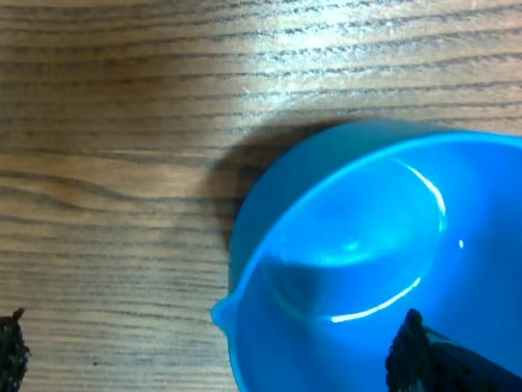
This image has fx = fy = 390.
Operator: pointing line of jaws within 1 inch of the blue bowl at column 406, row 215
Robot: no
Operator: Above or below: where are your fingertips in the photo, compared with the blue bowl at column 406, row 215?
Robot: below
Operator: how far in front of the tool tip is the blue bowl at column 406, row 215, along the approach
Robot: 3.9 centimetres
